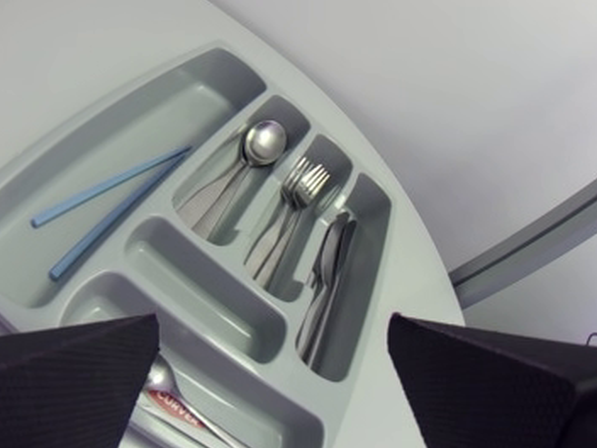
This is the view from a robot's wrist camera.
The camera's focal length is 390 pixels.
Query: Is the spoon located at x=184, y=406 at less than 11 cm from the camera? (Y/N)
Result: N.
